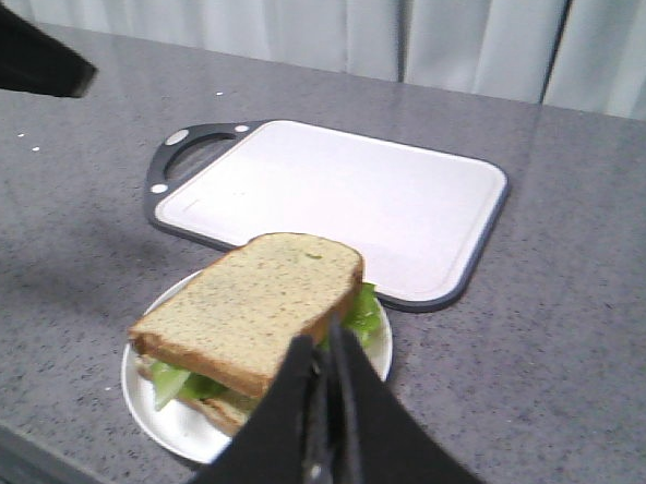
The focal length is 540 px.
What's farther from the viewpoint: the spot at pixel [286, 189] or the bread at [247, 300]?
=> That would be the spot at pixel [286, 189].
depth of the spot at pixel [396, 426]
Give it in cm.
=> The camera is 8 centimeters from the spot at pixel [396, 426].
quick q: the spot at pixel [561, 39] under 93 centimeters from the cam? True or false?
=> true
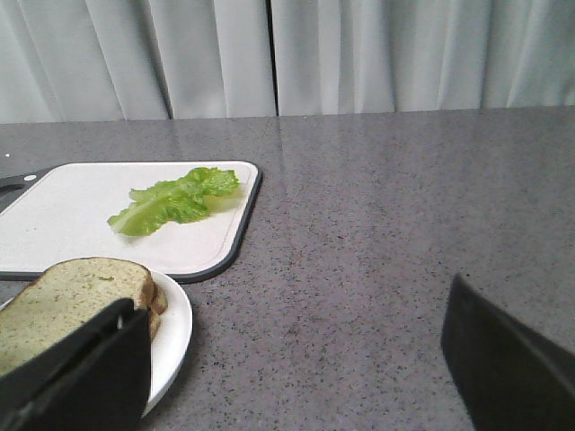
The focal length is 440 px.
What's farther from the viewpoint: the plate at [172, 337] or the spot at pixel [550, 49]?
=> That would be the spot at pixel [550, 49].
depth of the spot at pixel [36, 66]
Give it in cm.
=> The camera is 78 centimeters from the spot at pixel [36, 66].
quick q: the spot at pixel [43, 310] under 16 centimeters from the cam? True or false?
=> false
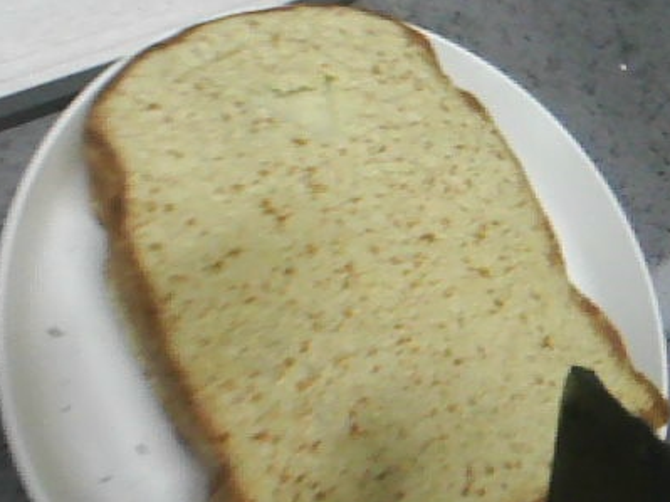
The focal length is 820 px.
What's farther from the viewpoint: the spot at pixel [581, 397] or the bread at [319, 289]?
=> That would be the bread at [319, 289].
depth of the spot at pixel [350, 477]
Give it in cm.
=> The camera is 18 centimeters from the spot at pixel [350, 477].
quick q: the spot at pixel [138, 200] under 40 centimeters from the cam? True or false?
=> true
